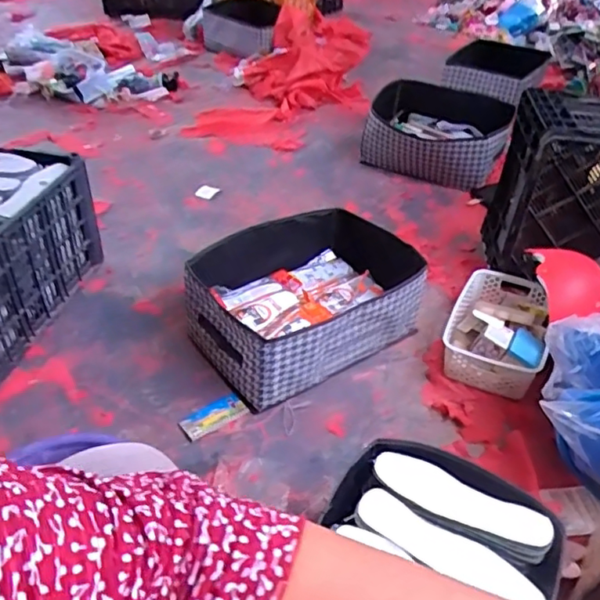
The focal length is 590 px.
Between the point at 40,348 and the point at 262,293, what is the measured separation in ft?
1.621

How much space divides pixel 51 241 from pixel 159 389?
16.95 inches

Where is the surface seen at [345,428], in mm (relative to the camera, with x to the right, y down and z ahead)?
(83, 233, 1067)

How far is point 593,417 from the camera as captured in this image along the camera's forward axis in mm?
904

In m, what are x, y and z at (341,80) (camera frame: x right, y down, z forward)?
(0.165, -0.867, 2.327)

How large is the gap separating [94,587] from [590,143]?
1.226m

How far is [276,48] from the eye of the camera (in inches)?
99.79

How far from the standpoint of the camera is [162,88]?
8.216ft

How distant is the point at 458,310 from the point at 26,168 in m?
1.026

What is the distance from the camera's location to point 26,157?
1392mm

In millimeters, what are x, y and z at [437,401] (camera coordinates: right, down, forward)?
(271, 200, 1161)

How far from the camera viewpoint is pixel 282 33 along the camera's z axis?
2543 mm

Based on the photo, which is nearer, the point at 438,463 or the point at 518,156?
the point at 438,463

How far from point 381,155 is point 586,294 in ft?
2.800

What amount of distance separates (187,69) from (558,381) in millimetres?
2290

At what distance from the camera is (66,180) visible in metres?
1.299

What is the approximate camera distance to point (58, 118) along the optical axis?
2.464 metres

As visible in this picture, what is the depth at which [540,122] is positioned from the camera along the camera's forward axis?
3.861 ft

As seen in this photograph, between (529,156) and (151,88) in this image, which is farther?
(151,88)

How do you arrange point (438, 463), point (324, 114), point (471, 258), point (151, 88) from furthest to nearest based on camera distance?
point (151, 88)
point (324, 114)
point (471, 258)
point (438, 463)

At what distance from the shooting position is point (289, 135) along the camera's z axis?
2.137m

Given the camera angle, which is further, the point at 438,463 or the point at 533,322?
the point at 533,322

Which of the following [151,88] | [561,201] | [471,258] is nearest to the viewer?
[561,201]
